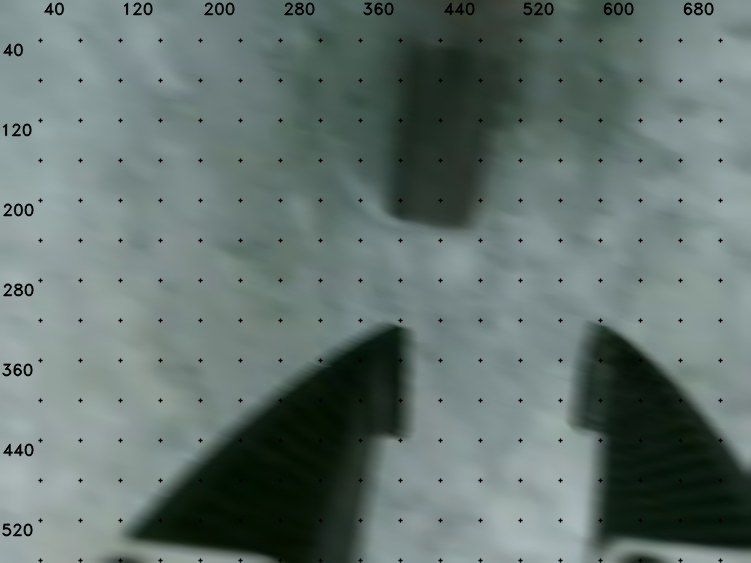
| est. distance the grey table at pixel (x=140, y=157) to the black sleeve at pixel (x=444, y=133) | 2.5 inches |
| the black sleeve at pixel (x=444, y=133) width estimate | 0.7 inches |
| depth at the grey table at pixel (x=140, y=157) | 5.5 inches |
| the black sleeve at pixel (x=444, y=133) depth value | 5.1 inches |
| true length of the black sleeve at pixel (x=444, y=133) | 1.4 inches |
